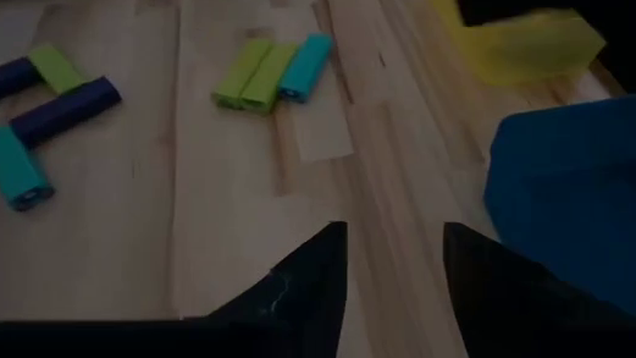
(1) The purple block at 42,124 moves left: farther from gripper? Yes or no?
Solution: Yes
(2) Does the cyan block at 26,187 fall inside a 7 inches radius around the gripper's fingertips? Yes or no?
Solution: No
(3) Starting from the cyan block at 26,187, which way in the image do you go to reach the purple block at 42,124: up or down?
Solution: up
